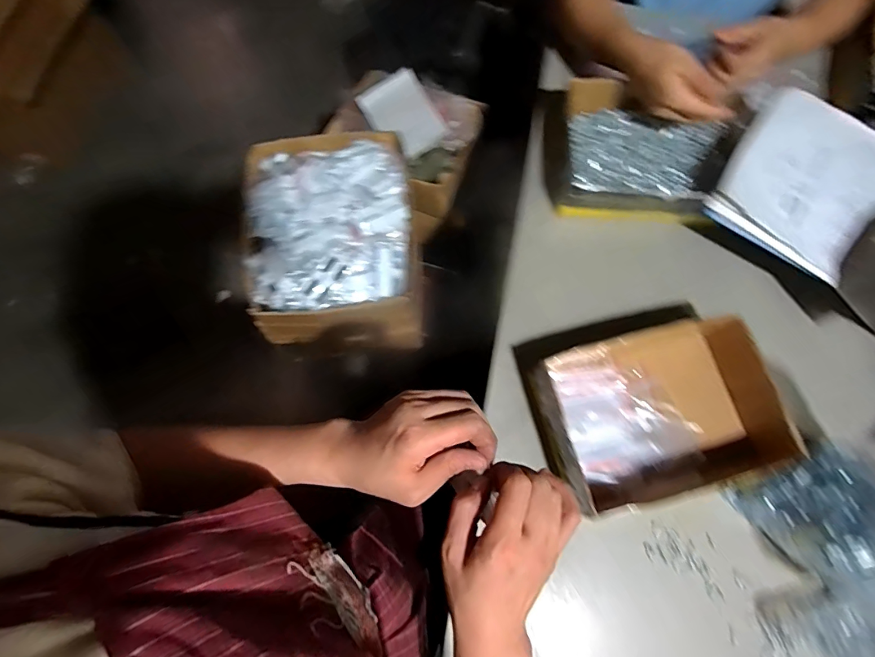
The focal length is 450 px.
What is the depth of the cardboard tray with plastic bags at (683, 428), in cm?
53.0
